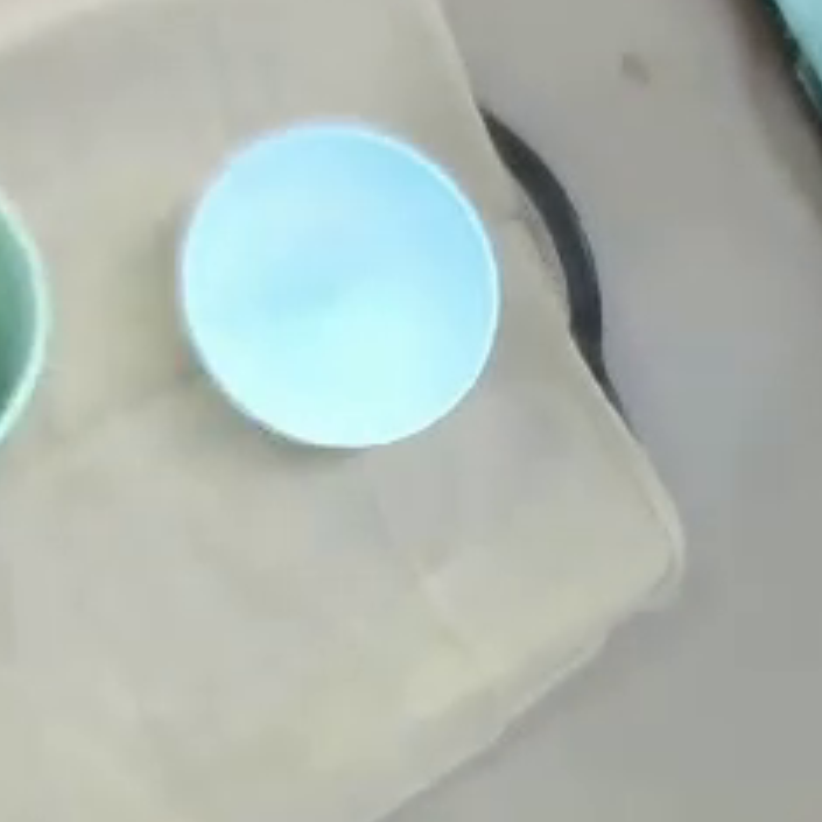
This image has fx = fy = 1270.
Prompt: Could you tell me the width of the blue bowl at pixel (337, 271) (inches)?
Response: 4.4in

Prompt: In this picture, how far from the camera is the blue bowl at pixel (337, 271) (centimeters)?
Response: 42.6cm

